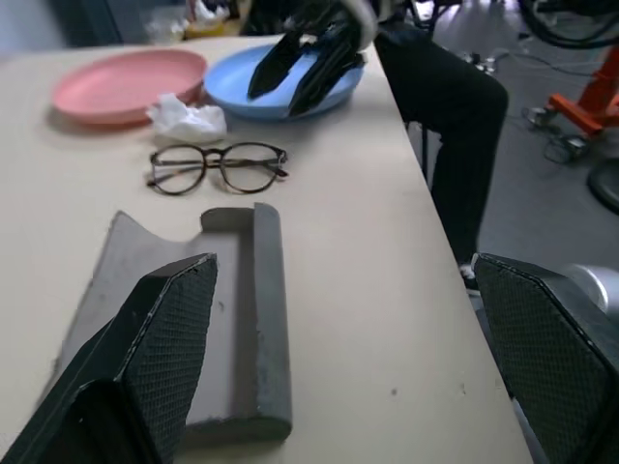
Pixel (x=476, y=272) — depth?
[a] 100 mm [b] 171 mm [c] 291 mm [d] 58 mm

[a] 100 mm

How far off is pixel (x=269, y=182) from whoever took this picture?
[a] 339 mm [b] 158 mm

[a] 339 mm

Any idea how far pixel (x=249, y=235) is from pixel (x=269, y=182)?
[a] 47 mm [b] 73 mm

[b] 73 mm

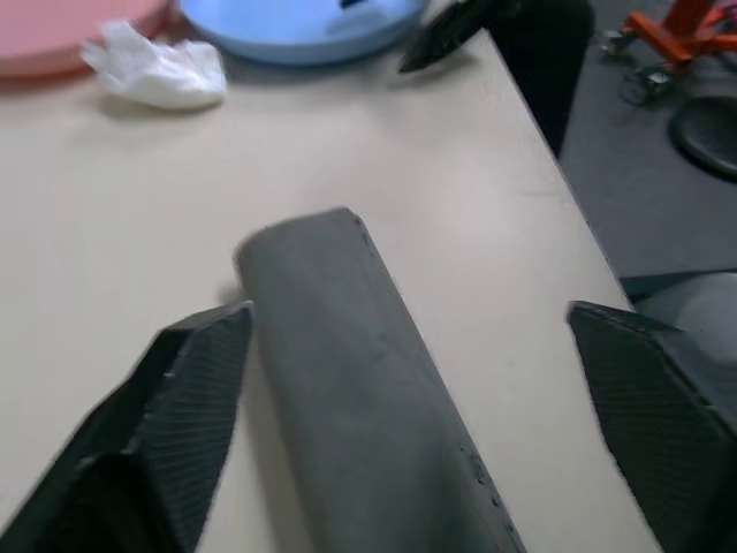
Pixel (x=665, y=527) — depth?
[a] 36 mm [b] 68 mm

[b] 68 mm

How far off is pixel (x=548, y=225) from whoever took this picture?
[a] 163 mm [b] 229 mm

[b] 229 mm

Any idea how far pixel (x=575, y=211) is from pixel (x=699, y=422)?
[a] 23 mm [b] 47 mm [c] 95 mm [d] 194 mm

[d] 194 mm

